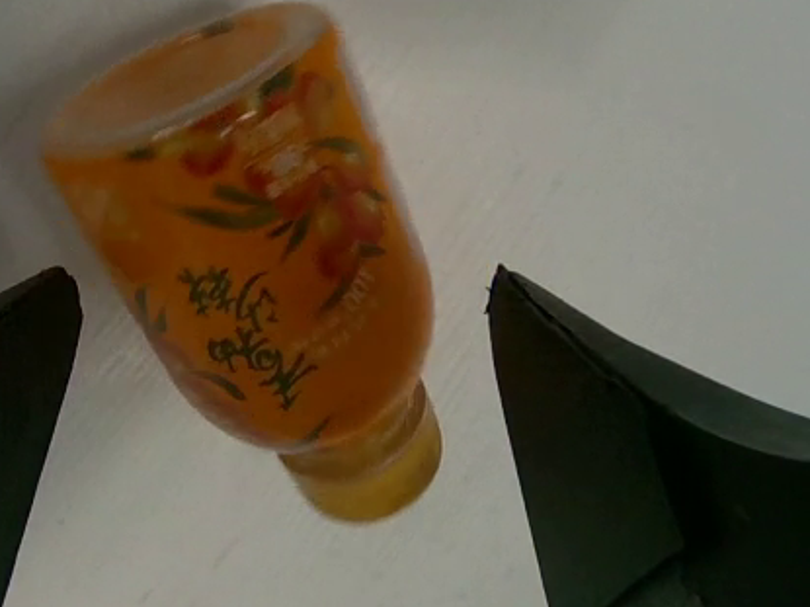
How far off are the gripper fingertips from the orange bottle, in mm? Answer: 36
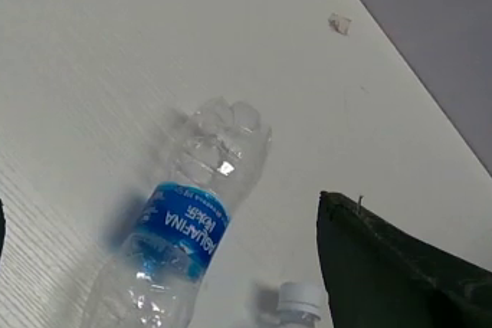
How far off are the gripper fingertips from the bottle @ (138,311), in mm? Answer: 212
